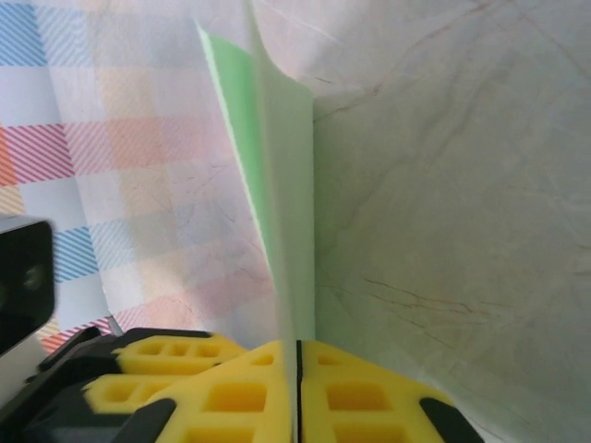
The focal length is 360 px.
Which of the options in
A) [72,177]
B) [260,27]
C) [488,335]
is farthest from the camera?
[72,177]

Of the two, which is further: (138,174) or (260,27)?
(138,174)

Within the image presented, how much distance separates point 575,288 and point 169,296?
26.4 cm

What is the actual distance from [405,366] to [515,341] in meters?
0.034

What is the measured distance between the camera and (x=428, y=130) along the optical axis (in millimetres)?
78

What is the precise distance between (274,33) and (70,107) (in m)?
0.446

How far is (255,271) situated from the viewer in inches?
6.23

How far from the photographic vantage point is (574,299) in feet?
0.209

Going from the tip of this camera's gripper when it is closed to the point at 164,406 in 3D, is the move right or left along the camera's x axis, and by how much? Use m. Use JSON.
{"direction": "left", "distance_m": 0.023}

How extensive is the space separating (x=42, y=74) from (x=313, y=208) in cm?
62.4

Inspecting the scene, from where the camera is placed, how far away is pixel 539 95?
61 mm

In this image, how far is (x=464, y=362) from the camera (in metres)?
0.085

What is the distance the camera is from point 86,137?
1.352ft

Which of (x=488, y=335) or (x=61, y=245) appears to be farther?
(x=61, y=245)

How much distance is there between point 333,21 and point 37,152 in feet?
2.050

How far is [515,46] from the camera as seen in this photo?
62 millimetres

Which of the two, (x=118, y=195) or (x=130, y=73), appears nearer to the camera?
(x=130, y=73)

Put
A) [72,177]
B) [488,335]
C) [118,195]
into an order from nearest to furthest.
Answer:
[488,335] → [118,195] → [72,177]

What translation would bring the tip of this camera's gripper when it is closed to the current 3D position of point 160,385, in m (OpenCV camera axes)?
(-0.048, 0.022, 0.034)

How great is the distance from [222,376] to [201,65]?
0.129 metres

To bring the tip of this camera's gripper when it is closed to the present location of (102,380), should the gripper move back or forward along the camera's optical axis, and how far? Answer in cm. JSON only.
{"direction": "forward", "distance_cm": 3.5}

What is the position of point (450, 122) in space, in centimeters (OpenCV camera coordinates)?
(3.3, -2.1, 7.4)

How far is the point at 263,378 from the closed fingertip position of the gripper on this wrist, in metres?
0.024

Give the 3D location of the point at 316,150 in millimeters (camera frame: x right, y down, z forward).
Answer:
(8, -21, 108)

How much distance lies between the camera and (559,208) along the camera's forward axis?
0.205ft

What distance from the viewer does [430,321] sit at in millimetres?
90

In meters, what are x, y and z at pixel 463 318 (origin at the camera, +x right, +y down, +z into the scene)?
(0.039, 0.022, 0.082)
